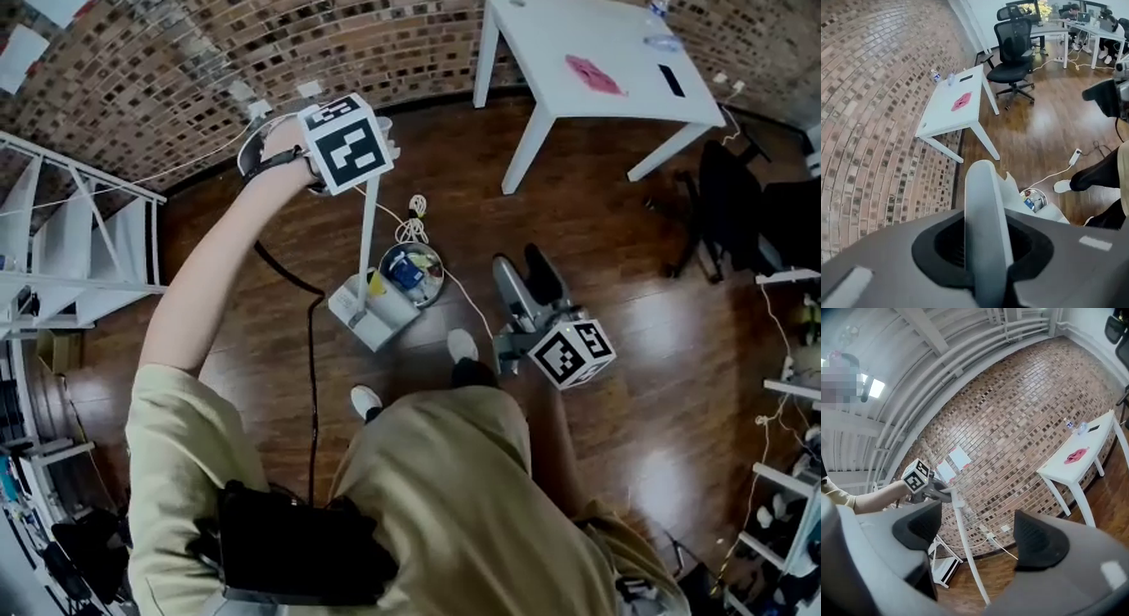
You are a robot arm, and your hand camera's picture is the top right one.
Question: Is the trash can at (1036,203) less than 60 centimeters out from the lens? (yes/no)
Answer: No.

